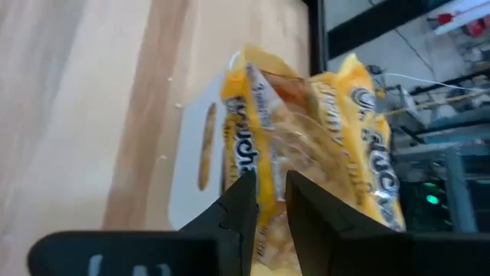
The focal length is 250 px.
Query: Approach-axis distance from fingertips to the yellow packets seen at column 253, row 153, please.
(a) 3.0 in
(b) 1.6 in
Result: (b)
